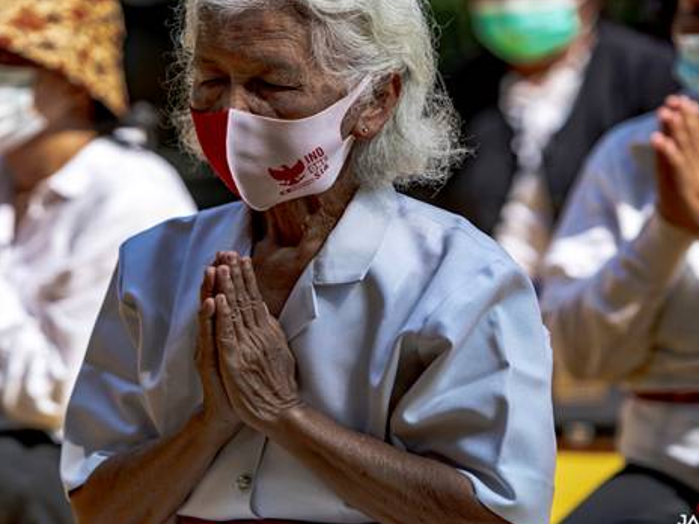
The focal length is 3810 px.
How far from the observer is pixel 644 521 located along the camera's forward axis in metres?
7.16

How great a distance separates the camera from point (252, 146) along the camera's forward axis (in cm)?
553

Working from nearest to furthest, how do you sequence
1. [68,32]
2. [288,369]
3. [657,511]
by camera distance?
[288,369] → [657,511] → [68,32]

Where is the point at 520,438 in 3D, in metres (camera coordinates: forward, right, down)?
(5.35, 0.24, 0.25)

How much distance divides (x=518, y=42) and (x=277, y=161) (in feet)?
20.8

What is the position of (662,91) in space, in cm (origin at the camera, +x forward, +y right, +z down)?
(1122, 92, -50)

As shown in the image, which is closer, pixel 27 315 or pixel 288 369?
pixel 288 369

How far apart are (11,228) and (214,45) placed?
3.12 m

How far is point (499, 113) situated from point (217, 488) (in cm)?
633

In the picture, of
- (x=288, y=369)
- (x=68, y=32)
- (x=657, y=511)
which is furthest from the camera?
(x=68, y=32)

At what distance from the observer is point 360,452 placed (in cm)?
534

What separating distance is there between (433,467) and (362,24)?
661mm

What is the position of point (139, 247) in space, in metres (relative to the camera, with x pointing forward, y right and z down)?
(6.03, -0.33, -0.02)

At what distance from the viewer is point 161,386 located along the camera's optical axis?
5802 mm

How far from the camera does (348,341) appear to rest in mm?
5552

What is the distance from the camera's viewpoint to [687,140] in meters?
7.08

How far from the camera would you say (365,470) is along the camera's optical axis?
209 inches

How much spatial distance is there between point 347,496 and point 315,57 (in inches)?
24.9

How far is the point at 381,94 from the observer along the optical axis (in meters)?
5.67

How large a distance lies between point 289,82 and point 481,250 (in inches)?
15.1

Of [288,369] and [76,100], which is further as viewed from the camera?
[76,100]

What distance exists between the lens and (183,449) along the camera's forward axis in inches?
219

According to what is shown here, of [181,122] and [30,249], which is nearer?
[181,122]
